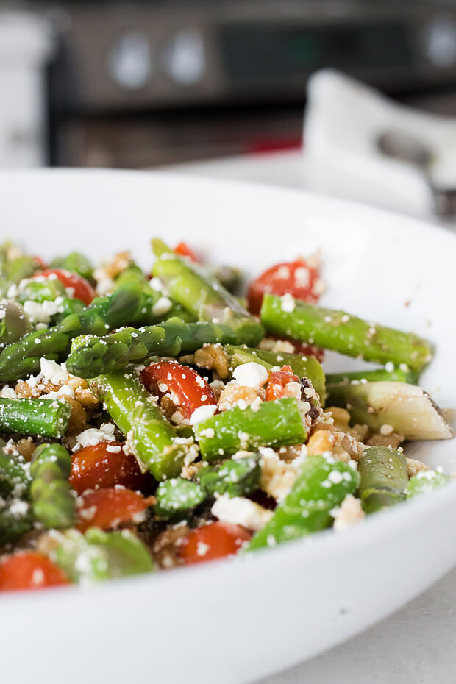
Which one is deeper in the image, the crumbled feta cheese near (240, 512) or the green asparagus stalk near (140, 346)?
The green asparagus stalk.
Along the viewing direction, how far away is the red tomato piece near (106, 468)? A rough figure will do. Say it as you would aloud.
Twelve inches.
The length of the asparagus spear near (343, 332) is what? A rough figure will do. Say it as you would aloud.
Two inches.
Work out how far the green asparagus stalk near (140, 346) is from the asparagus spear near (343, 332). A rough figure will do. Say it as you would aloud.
Three inches.
